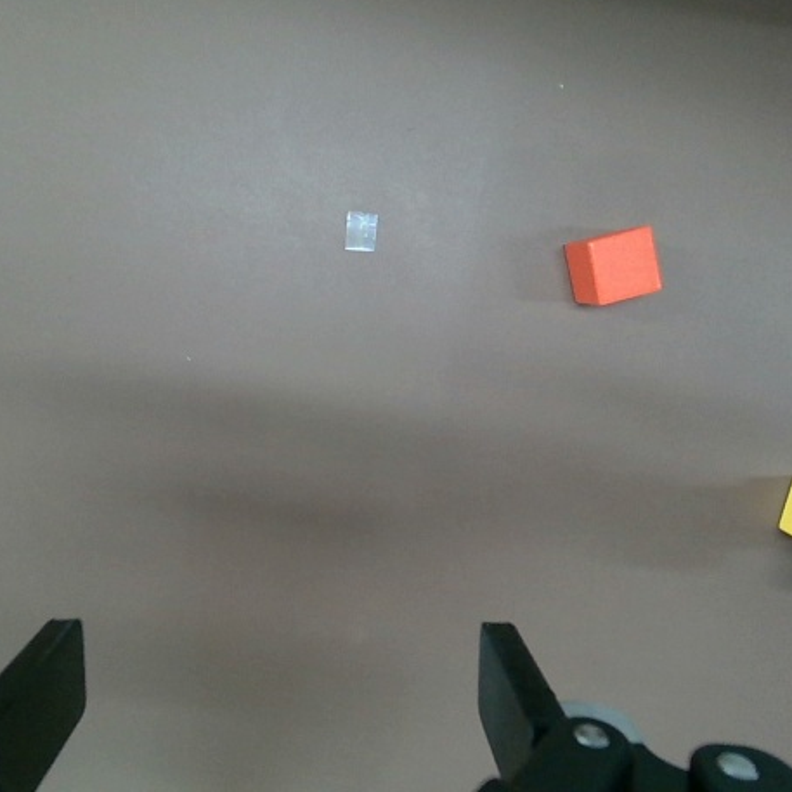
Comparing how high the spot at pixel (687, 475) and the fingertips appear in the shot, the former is higher.
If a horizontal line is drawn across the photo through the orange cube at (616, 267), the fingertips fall below it.
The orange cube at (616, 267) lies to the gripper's right.
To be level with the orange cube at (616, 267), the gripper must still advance 0.346 m.
